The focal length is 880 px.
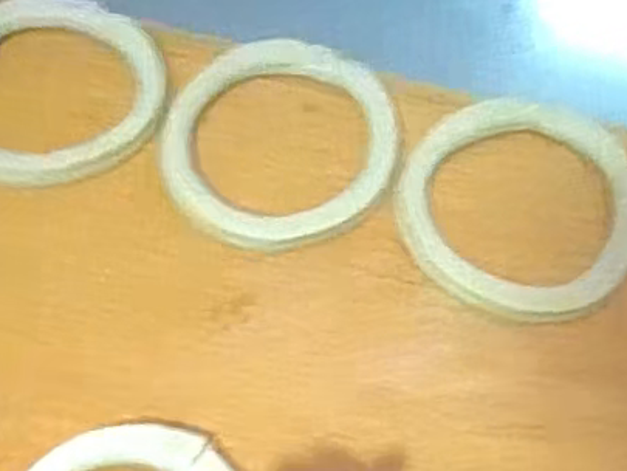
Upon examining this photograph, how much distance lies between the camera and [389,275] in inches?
20.22

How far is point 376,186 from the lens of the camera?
1.766 feet

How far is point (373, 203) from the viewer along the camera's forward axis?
53.5 centimetres

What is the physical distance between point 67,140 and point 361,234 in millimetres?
198

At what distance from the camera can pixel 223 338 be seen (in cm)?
49.5

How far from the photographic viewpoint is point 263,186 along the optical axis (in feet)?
1.792

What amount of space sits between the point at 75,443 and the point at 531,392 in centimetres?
24.6

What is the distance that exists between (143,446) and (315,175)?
0.195m

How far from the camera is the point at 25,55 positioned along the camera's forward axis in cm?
58.6

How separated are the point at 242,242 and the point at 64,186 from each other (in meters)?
0.118

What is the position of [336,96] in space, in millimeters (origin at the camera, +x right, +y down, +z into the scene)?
(15, -90, 572)

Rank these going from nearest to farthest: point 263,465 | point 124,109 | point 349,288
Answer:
point 263,465
point 349,288
point 124,109

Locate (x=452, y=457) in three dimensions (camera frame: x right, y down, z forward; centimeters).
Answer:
(7.4, 11.8, 47.0)

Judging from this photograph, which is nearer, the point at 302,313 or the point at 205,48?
the point at 302,313

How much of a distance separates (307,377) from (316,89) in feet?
0.648

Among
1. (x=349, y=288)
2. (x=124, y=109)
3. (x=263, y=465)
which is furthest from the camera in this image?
(x=124, y=109)

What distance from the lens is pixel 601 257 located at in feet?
1.685

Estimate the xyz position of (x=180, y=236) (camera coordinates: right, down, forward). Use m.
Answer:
(-0.079, 0.000, 0.524)

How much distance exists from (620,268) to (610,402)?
3.05 inches

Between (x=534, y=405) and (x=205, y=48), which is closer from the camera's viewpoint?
(x=534, y=405)

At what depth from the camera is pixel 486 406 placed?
18.95 inches

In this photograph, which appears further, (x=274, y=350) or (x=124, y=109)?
(x=124, y=109)

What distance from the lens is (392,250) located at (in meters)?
0.521
